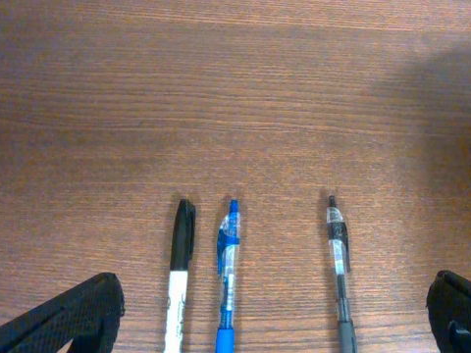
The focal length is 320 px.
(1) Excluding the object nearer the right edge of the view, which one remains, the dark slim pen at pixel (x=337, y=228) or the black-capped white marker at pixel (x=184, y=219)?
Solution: The black-capped white marker
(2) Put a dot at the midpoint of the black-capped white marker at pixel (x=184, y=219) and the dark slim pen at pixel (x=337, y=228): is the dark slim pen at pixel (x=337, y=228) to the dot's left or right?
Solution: Right
